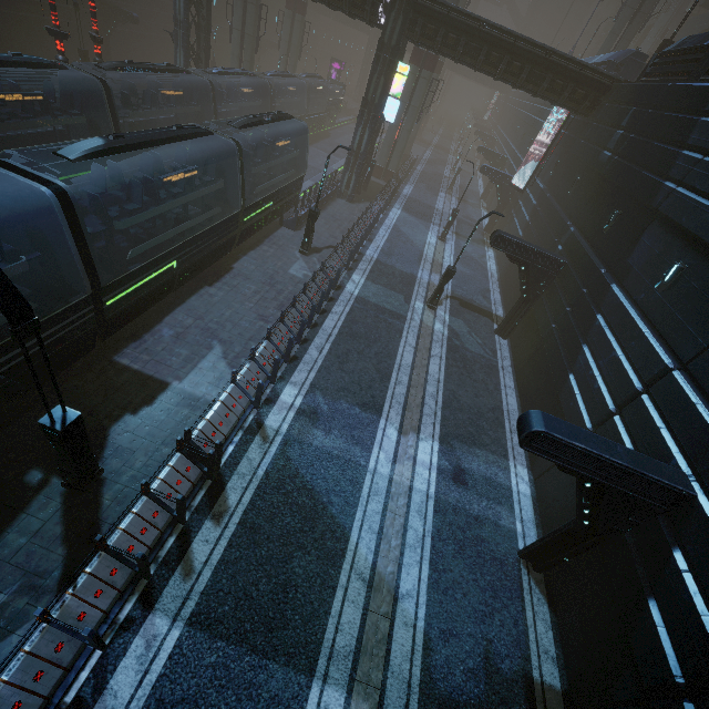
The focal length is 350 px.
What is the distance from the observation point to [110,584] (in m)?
6.82

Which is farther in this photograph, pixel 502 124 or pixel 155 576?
pixel 502 124

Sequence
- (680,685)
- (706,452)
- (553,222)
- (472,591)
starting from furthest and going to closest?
(553,222), (472,591), (706,452), (680,685)

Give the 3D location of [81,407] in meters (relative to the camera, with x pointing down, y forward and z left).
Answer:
(1.42, 9.59, 7.38)

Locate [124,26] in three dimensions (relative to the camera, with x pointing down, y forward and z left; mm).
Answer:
(-30779, 33219, 21540)

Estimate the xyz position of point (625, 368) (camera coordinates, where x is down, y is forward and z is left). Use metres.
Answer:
(0.41, 10.41, -7.95)

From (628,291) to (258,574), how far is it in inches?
565

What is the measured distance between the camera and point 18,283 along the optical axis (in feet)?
33.4

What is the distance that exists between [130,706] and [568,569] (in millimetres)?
10359

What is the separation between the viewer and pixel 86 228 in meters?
8.98

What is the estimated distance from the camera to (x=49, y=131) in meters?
16.0

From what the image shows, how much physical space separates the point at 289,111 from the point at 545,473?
35997mm

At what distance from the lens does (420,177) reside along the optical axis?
41031 mm

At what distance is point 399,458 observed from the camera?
1162 centimetres

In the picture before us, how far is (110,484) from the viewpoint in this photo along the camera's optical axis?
8461 millimetres

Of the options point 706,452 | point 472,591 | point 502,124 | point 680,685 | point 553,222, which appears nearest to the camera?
point 680,685

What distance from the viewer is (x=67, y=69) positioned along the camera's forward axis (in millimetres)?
14211

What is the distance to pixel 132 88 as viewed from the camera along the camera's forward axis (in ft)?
60.2

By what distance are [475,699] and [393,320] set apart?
1342 centimetres

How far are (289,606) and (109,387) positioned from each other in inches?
303

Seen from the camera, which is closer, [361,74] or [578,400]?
[578,400]

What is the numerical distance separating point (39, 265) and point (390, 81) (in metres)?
23.8

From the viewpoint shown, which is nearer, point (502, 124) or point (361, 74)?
point (502, 124)
